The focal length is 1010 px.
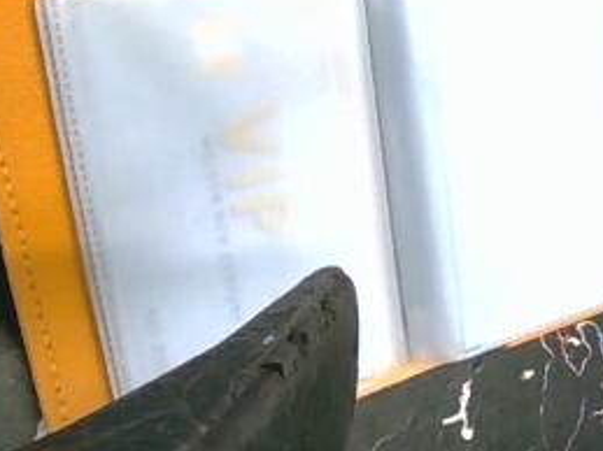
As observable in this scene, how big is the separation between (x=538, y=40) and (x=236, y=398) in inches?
5.70

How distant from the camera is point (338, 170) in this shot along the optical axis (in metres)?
0.21

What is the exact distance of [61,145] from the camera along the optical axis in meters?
0.19

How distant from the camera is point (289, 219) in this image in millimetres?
210

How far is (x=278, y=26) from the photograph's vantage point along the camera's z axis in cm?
19.8

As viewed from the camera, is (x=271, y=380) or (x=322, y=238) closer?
(x=271, y=380)

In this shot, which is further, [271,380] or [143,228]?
[143,228]

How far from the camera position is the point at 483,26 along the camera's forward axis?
0.696 feet

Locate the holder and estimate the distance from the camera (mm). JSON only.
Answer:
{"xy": [506, 319], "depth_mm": 233}

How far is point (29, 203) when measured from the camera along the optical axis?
0.19 m

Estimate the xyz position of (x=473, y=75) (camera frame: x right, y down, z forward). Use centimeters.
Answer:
(3.7, -3.2, 21.4)

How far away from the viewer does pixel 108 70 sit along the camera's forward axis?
18.9cm

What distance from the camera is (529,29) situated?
0.709 ft

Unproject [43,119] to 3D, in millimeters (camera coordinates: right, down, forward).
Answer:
(-44, -19, 189)

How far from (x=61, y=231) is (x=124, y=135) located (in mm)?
21

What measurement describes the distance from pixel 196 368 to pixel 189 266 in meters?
0.10

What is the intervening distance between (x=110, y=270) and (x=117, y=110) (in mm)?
30
